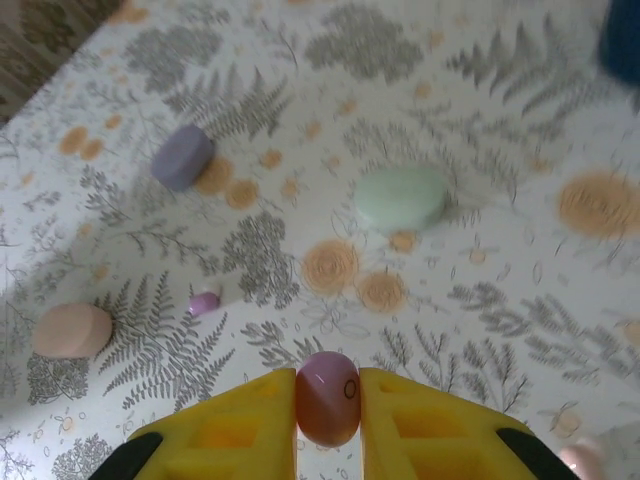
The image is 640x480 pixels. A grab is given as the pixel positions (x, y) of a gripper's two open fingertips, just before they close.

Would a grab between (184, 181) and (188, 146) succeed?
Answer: No

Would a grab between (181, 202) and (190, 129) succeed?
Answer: Yes

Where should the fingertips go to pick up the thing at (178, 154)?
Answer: [[160, 197], [217, 132]]

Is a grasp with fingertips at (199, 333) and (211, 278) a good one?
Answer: Yes

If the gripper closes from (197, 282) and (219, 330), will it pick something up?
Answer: Yes

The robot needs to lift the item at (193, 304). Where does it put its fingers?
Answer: [[201, 286], [213, 325]]

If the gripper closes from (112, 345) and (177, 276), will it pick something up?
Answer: No

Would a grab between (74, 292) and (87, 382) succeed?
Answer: Yes

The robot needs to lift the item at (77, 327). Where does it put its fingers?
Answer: [[71, 374], [92, 296]]

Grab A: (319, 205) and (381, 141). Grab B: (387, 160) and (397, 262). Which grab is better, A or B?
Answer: B

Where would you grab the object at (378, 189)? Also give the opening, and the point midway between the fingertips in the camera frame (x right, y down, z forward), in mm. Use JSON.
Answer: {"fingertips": [[351, 201], [457, 204]], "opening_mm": 73, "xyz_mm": [55, -25, 272]}

